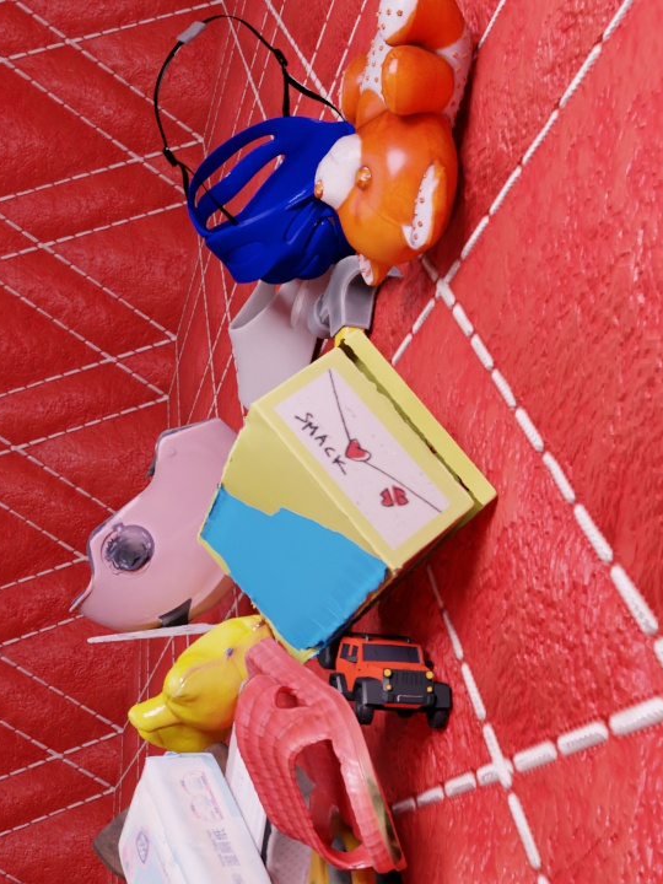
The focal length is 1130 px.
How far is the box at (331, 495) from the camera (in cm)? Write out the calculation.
Edge pixels: (229, 575), (428, 408)
Physical span ≈ 15.5 cm
Span in the image = √((428 − 229)² + (575 − 408)²) = 260 px
Depth = focal length × physical span / span in the image = 1130 × 15.5 / 260 = 67.4 cm
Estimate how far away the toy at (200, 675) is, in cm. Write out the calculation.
Edge pixels: (266, 621), (152, 745)
Physical span ≈ 16.8 cm
Span in the image = √((266 − 152)² + (745 − 621)²) = 168 px
Depth = focal length × physical span / span in the image = 1130 × 16.8 / 168 = 113.0 cm
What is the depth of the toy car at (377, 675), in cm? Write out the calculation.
Edge pixels: (330, 685), (449, 685)
Physical span ≈ 6.8 cm
Span in the image = 449 − 330 = 119 px
Depth = focal length × physical span / span in the image = 1130 × 6.8 / 119 = 64.6 cm
